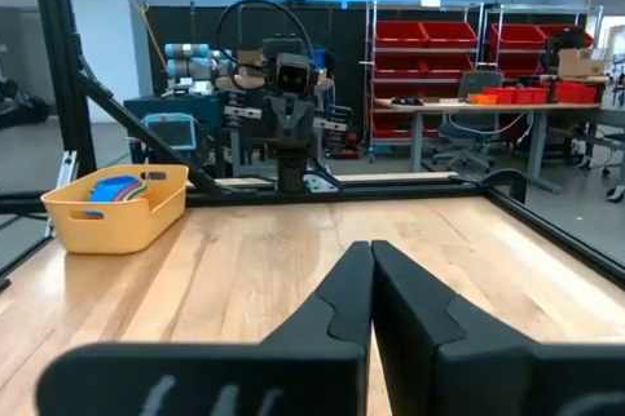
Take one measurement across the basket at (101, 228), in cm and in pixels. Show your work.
True size: about 18.5 cm
Edge pixels: (50, 213), (184, 206)
Apparent size = sqrt((184 - 50)^2 + (213 - 206)^2) = 134 px
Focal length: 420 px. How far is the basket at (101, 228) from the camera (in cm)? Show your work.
Distance from the camera = focal length * true size / apparent size = 420 * 18.5 / 134 = 58.0 cm
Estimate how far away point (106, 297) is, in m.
0.46
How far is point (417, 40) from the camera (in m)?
3.95
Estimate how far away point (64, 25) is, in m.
0.64
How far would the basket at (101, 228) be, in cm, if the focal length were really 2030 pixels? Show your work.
Distance from the camera = focal length * true size / apparent size = 2030 * 18.5 / 134 = 280.3 cm
